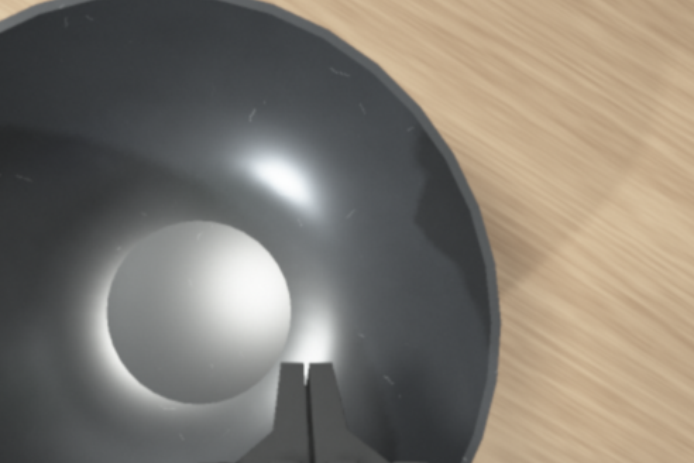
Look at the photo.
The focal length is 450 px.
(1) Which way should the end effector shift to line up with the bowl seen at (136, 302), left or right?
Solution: For the bowl seen at (136, 302), it's left.
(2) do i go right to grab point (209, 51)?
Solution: no
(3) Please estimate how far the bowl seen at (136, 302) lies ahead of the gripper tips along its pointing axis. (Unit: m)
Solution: It's 0.066 metres.
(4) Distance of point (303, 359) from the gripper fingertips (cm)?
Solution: 7.6 centimetres.
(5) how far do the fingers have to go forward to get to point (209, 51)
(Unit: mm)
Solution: Roughly 97 millimetres ahead of the tips.
